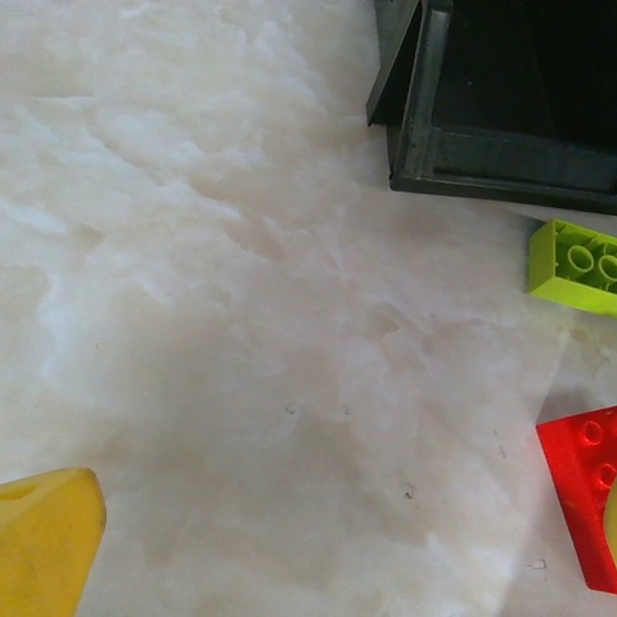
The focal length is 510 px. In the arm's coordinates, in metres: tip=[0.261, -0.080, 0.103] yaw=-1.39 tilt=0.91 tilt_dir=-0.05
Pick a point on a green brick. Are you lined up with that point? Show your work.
Green brick: at (600, 270)
Spot straight below the gripper: (276, 514)
Gap right in the image ≈ 0.134 m
Gap up in the image ≈ 0.104 m
Image right, in the arm's axes = (cos(yaw), sin(yaw)) = (cos(-1.39), sin(-1.39)) = (0.180, -0.984)
Image up, in the arm's axes = (-sin(yaw), cos(yaw)) = (0.984, 0.180)
Move = gap right × image right + gap up × image up = 0.134 × (0.180, -0.984) + 0.104 × (0.984, 0.180) = (0.126, -0.113) m
Goal = tip + move = (0.261, -0.080) + (0.126, -0.113) = (0.387, -0.193) m
Distance to move = √(0.126² + (-0.113)²) = 0.169 m
Lined up (within 0.02 m)? 0.169 ≥ 0.02, so no
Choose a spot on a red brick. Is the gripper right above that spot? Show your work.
Red brick: at (590, 495)
Spot straight below the gripper: (276, 514)
Gap right in the image ≈ 0.111 m
Gap up in the image ≈ 0.008 m
Image right, in the arm's axes = (cos(yaw), sin(yaw)) = (cos(-1.39), sin(-1.39)) = (0.180, -0.984)
Image up, in the arm's axes = (-sin(yaw), cos(yaw)) = (0.984, 0.180)
Move = gap right × image right + gap up × image up = 0.111 × (0.180, -0.984) + 0.008 × (0.984, 0.180) = (0.028, -0.108) m
Goal = tip + move = (0.261, -0.080) + (0.028, -0.108) = (0.289, -0.188) m
Distance to move = √(0.028² + (-0.108)²) = 0.112 m
Lined up (within 0.02 m)? 0.112 ≥ 0.02, so no
